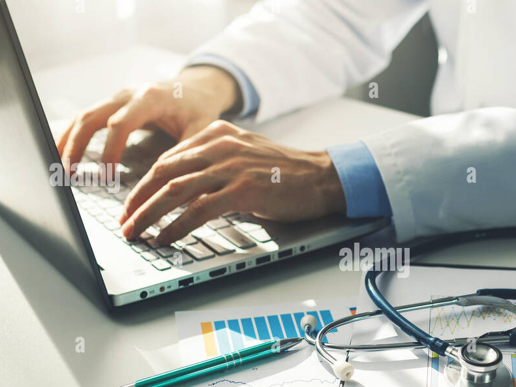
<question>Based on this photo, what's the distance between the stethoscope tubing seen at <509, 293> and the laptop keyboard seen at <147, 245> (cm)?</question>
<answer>28.7 cm</answer>
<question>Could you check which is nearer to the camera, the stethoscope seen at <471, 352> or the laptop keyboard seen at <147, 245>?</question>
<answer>the stethoscope</answer>
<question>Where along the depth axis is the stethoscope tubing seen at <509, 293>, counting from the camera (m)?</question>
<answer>0.754 m</answer>
